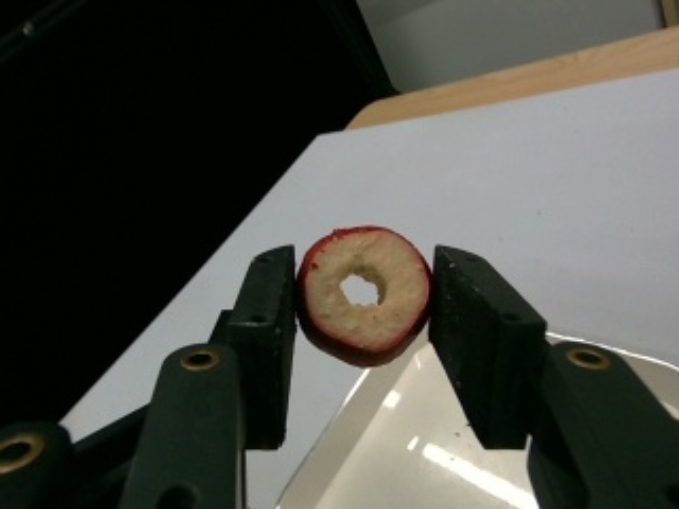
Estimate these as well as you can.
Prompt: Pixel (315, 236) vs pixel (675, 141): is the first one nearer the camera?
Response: no

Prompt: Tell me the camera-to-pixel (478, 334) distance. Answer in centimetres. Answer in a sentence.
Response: The depth of pixel (478, 334) is 7.7 cm.

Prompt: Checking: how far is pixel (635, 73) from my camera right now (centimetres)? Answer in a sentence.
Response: Pixel (635, 73) appears at a camera distance of 35.3 cm.

